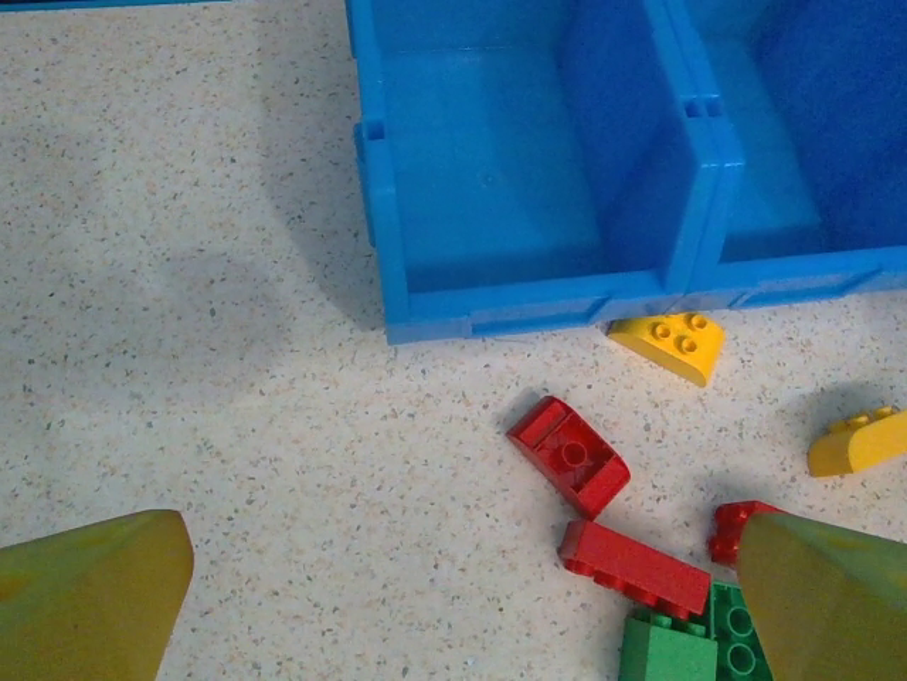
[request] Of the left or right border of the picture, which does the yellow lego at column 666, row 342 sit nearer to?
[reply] right
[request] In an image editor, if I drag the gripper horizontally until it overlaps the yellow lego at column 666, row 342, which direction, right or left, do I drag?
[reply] right
